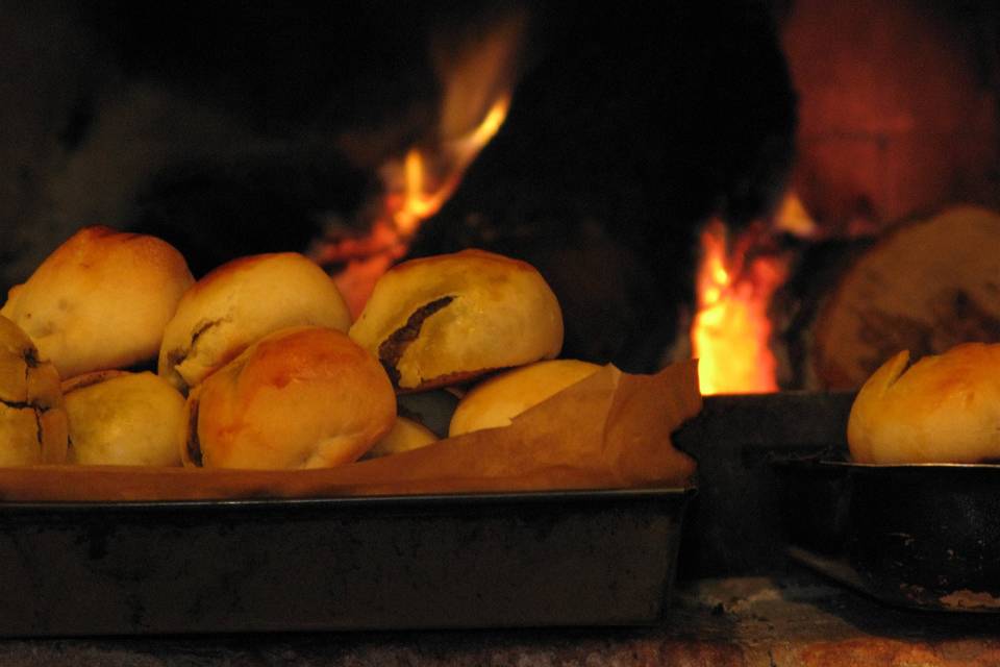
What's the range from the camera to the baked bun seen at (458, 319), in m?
0.77 metres

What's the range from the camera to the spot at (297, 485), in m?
0.70 metres

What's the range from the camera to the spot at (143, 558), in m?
0.70 metres

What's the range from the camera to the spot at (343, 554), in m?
0.70 metres

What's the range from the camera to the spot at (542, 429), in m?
0.71 metres

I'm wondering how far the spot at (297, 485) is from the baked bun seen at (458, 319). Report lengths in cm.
11 centimetres

